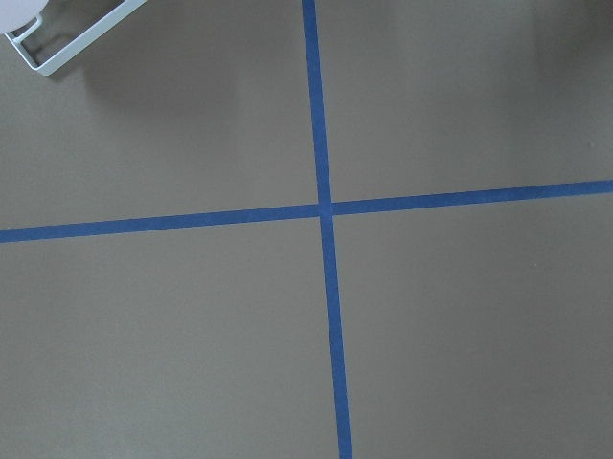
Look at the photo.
Input: At what distance from the camera does pixel (x=397, y=396) appear in cm? Number only.
Output: 34.3
Input: Could you estimate how far pixel (x=326, y=271) is from the camera in cm? Number only.
Output: 34.1
Input: Could you estimate how far pixel (x=430, y=416) is from the camera in cm? Number only.
Output: 34.4
Input: How far away from the viewer does pixel (x=325, y=48) sit in cm? Number only.
Output: 33.7
Input: Report the depth value at pixel (x=55, y=327). Report lengths in cm. Number only.
Output: 34.3
Input: What depth would a depth sensor at the camera report for pixel (x=510, y=271) in cm? Number only.
Output: 34.1
Input: Based on this photo, what's the distance between pixel (x=510, y=271) and pixel (x=397, y=396) in cm? Number only.
Output: 13.0
